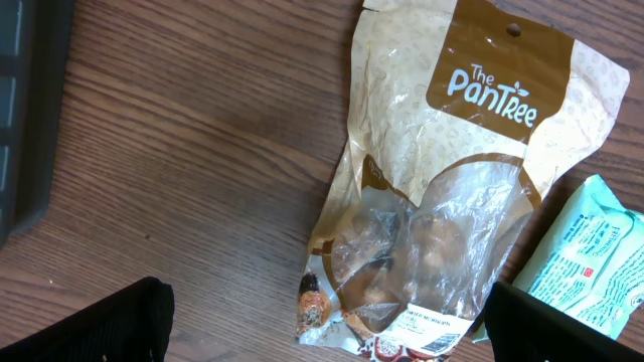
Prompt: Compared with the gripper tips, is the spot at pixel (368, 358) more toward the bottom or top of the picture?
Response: Bottom.

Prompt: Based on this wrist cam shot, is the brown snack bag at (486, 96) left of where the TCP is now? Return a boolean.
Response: False

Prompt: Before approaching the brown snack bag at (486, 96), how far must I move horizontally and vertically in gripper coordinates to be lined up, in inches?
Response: 3.2 in to the right, 1.6 in up.

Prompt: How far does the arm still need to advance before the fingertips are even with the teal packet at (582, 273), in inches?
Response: 3.0 in.

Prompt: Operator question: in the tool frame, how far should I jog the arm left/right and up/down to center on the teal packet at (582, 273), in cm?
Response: 15.1 cm to the right, 5.8 cm down.

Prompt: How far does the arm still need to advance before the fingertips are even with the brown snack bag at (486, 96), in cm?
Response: 9.0 cm.

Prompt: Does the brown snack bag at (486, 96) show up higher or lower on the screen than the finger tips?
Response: Higher.

